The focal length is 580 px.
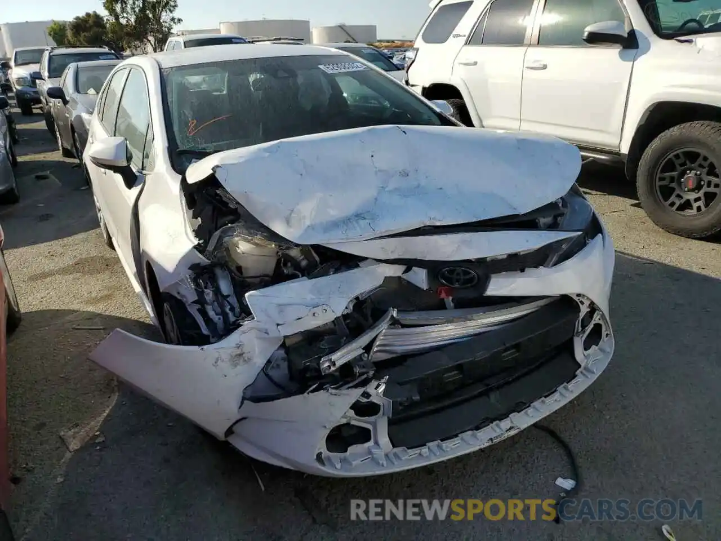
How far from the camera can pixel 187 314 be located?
2408 millimetres

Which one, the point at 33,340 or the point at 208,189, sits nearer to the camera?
the point at 208,189

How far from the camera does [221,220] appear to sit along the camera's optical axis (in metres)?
2.60

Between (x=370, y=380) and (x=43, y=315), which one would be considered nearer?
(x=370, y=380)

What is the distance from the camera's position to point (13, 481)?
2545 millimetres

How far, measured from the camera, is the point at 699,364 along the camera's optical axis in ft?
10.1

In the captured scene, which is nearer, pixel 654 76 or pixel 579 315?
pixel 579 315

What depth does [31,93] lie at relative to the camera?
1580 cm

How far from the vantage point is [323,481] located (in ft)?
8.03

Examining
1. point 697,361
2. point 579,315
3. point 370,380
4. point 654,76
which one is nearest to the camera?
point 370,380

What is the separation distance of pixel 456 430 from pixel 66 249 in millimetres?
4497

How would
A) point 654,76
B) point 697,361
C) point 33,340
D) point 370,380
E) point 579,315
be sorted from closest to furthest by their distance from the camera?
point 370,380 → point 579,315 → point 697,361 → point 33,340 → point 654,76

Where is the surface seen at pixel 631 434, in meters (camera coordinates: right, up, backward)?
(1.23, -0.74, -2.63)

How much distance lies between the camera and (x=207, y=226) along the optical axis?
2.57 m

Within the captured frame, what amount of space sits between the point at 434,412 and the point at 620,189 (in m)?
4.94

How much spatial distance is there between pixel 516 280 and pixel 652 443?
3.49ft

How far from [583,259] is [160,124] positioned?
2212 millimetres

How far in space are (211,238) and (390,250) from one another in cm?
80

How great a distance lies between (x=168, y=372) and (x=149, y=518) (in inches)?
26.2

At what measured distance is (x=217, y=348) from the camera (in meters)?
2.03

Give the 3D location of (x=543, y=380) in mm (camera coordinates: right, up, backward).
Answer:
(772, -464, -2434)

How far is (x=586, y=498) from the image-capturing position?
2.31 m

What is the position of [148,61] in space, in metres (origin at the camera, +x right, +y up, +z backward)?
(-1.35, 1.33, -3.68)
